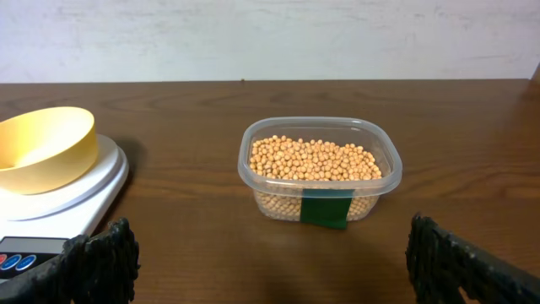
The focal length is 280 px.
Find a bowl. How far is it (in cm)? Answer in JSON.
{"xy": [47, 136], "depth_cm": 33.1}
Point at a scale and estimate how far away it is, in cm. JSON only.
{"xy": [45, 218], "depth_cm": 28.3}
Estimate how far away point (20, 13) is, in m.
0.53
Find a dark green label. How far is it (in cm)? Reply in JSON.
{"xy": [323, 211], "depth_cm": 27.6}
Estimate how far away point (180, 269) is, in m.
0.26
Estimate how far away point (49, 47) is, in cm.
56.6
